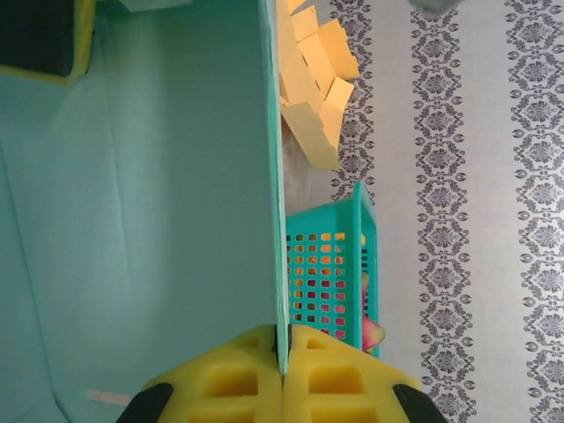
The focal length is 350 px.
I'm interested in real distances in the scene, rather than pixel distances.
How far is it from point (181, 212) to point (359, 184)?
0.689ft

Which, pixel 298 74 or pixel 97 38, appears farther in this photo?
pixel 298 74

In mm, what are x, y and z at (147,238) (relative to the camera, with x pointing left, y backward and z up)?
(56, -143, -10)

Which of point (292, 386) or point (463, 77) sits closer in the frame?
point (292, 386)

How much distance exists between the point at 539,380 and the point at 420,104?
42.4 centimetres

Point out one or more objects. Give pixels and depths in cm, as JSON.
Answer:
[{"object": "box", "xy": [159, 220], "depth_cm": 14.1}, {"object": "basket", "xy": [330, 273], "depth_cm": 30.9}]

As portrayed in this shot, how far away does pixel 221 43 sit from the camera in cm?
12.6

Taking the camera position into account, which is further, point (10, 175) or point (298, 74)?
point (298, 74)

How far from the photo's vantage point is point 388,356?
519 mm

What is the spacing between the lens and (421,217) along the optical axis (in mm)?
526

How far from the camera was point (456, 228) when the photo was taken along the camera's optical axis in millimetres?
510

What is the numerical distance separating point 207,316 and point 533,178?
0.528 m

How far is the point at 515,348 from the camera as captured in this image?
0.471 metres

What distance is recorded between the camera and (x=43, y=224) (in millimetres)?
142

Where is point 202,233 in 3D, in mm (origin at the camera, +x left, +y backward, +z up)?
(31, -136, -7)

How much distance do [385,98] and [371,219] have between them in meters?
0.217

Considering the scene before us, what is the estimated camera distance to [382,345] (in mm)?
523

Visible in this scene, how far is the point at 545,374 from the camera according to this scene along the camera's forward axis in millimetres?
458
